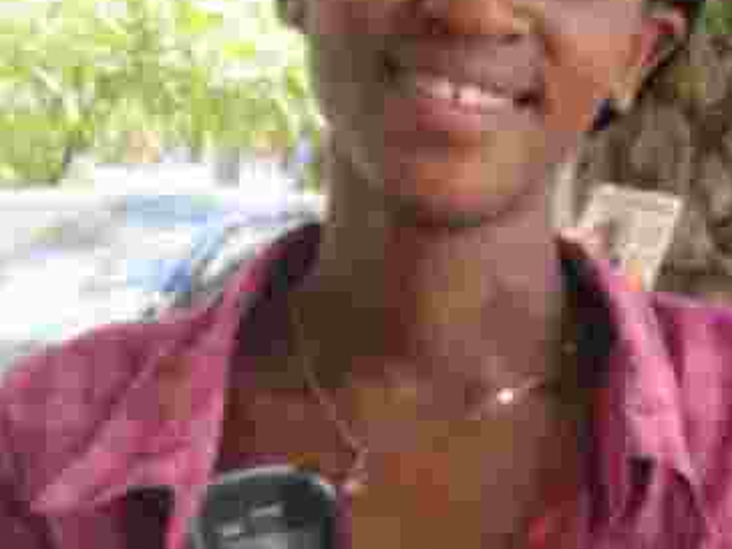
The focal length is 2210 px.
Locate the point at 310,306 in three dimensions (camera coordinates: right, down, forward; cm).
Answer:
(-4, 3, 173)

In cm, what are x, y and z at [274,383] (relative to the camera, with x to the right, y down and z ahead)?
(-7, 8, 170)

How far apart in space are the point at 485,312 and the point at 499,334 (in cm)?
2

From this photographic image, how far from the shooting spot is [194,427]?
1.57 m

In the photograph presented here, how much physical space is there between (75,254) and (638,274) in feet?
16.3

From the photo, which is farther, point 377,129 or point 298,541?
point 377,129

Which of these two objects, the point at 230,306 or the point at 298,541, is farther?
the point at 230,306

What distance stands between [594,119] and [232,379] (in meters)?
0.34

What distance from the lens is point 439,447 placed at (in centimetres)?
162

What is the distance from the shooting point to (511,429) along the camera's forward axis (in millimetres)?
1637

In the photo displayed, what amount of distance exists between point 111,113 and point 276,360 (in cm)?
1387

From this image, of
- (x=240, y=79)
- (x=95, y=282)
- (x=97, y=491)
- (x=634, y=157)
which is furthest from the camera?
(x=240, y=79)

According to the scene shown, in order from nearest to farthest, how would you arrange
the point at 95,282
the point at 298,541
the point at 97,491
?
the point at 298,541 < the point at 97,491 < the point at 95,282

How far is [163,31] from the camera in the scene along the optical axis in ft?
49.6

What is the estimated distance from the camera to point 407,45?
153 centimetres

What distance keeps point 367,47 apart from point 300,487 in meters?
0.44

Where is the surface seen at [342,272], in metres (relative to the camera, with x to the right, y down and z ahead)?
(-0.02, 0.00, 1.70)

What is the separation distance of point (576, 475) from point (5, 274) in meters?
7.49

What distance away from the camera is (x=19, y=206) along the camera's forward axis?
9.51m

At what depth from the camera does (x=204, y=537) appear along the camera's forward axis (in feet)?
3.89

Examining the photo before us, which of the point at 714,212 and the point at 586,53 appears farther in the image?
the point at 714,212

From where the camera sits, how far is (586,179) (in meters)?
4.90

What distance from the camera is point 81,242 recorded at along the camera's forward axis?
8929 millimetres
